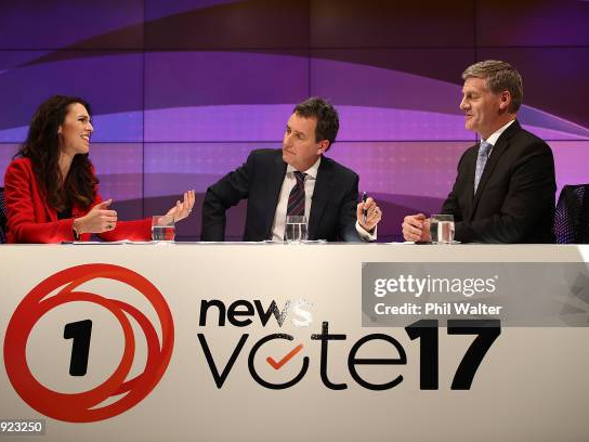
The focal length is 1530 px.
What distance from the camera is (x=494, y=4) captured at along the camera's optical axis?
10.7 metres

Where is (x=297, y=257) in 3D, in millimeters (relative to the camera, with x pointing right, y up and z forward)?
(8, -109, 4594)

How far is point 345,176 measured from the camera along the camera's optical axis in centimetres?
716

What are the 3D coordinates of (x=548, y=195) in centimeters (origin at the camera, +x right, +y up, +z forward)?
(96, 10, 576)

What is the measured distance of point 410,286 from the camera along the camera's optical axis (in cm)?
453

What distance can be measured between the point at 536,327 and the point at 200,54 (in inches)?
257

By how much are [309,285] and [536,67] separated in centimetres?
639

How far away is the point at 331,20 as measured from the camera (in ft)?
35.2

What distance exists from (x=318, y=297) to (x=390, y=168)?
615 cm

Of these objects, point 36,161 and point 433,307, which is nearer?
point 433,307

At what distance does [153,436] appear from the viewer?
4.43m

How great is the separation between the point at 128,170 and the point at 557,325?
21.4 feet

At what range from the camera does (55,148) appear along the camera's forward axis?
6.56m

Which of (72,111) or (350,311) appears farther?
(72,111)

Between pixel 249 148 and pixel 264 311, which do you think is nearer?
pixel 264 311

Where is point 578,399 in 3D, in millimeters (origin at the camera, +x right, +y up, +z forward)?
(820, -514, 4410)

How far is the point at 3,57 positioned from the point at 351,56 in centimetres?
244

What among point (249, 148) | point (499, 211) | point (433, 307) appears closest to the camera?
point (433, 307)

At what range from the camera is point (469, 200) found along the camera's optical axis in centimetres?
622

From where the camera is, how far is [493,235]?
5.59 m

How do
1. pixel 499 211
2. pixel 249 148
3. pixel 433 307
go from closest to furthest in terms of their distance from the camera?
pixel 433 307, pixel 499 211, pixel 249 148

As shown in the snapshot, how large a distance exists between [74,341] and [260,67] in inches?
249

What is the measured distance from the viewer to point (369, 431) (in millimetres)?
4409
